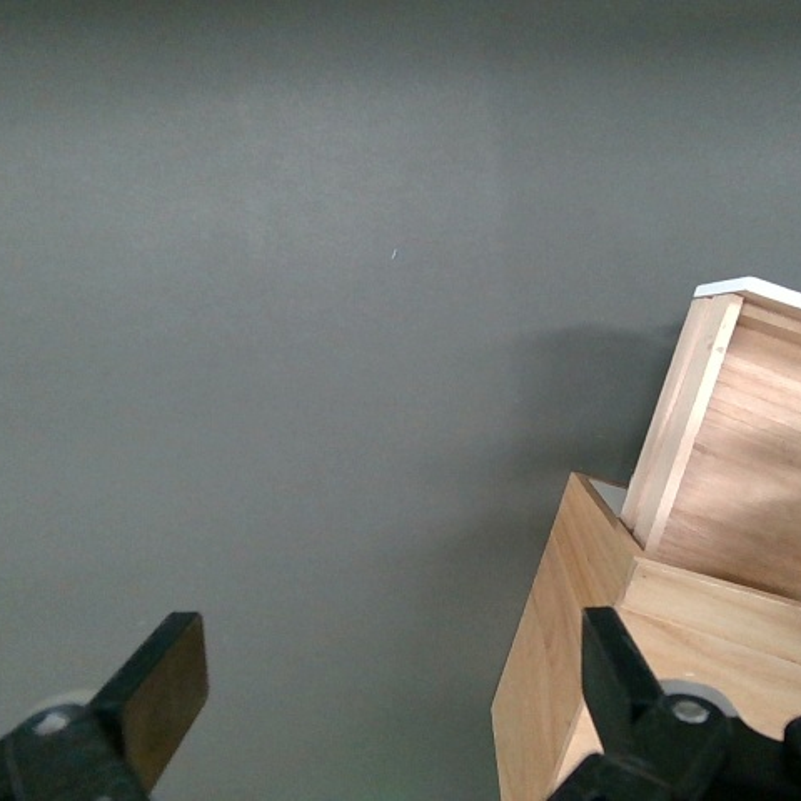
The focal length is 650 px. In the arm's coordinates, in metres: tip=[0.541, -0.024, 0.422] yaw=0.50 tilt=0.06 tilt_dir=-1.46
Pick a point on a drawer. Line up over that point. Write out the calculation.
Drawer: pixel (800, 484)
Going straight down, the gripper lands at: (438, 405)
Offset right in the image ≈ 0.277 m
Offset up in the image ≈ -0.049 m
Image right, in the arm's axes = (cos(yaw), sin(yaw)) = (cos(0.50), sin(0.50)) = (0.878, 0.479)
Image up, in the arm's axes = (-sin(yaw), cos(yaw)) = (-0.479, 0.878)
Move = offset right * image right + offset up * image up = 0.277 * (0.878, 0.479) + (-0.049) * (-0.479, 0.878) = (0.267, 0.090) m
Target = tip + move = (0.541, -0.024) + (0.267, 0.090) = (0.808, 0.066) m
Distance to move = sqrt(0.267^2 + 0.090^2) = 0.282 m
Lined up before moving (within 0.02 m)? 0.282 >= 0.02, so no
